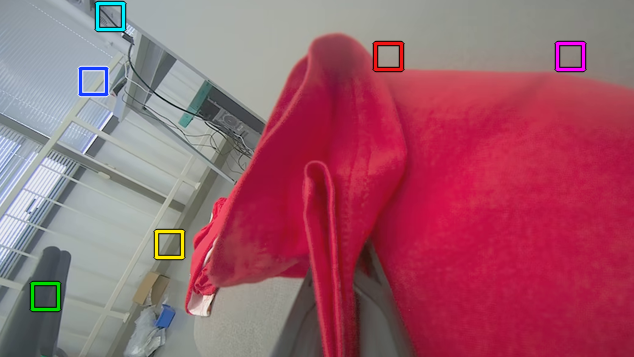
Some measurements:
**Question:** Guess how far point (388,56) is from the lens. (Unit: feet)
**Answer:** 1.2 feet.

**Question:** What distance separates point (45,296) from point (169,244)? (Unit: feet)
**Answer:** 7.8 feet.

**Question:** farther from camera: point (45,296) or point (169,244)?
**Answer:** Point (169,244).

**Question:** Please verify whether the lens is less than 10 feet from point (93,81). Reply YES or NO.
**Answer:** YES.

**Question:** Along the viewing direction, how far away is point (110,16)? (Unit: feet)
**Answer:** 4.0 feet.

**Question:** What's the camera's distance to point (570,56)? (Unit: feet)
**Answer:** 0.5 feet.

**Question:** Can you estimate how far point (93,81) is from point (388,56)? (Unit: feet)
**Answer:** 8.1 feet.

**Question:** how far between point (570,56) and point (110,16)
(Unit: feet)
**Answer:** 4.9 feet.

